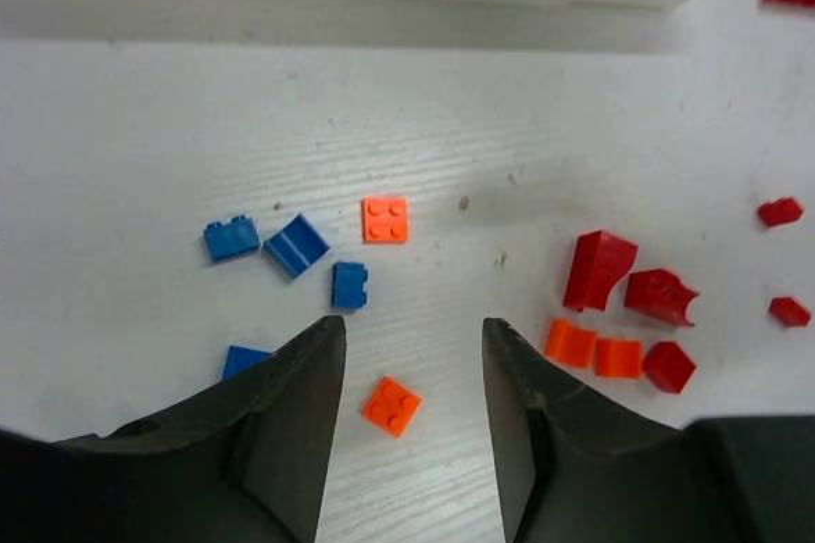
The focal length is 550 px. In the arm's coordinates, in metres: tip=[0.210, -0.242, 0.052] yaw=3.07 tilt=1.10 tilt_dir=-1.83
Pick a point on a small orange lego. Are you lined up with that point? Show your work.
Small orange lego: pixel (390, 407)
Going straight down, the gripper lands at: (377, 338)
Offset right in the image ~ 0.005 m
Offset up in the image ~ -0.024 m
Image right, in the arm's axes = (cos(yaw), sin(yaw)) = (cos(3.07), sin(3.07)) = (-0.997, 0.072)
Image up, in the arm's axes = (-sin(yaw), cos(yaw)) = (-0.072, -0.997)
Move = offset right * image right + offset up * image up = 0.005 * (-0.997, 0.072) + (-0.024) * (-0.072, -0.997) = (-0.003, 0.024) m
Goal = tip + move = (0.210, -0.242) + (-0.003, 0.024) = (0.207, -0.218) m
Distance to move = sqrt((-0.003)**2 + 0.024**2) = 0.024 m
Lined up (within 0.02 m)? 0.024 >= 0.02, so no
